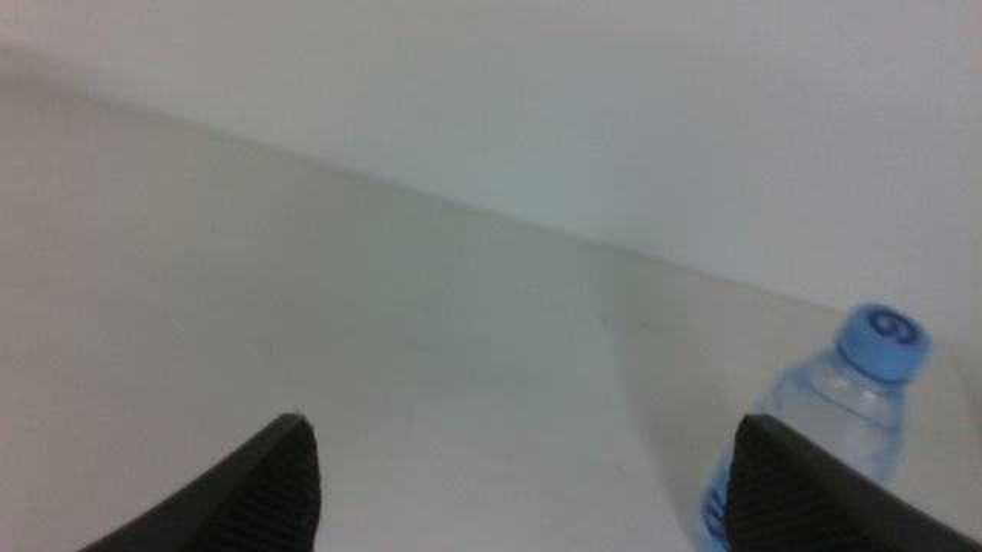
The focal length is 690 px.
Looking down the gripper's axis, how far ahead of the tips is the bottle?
15 cm
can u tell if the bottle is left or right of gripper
Right
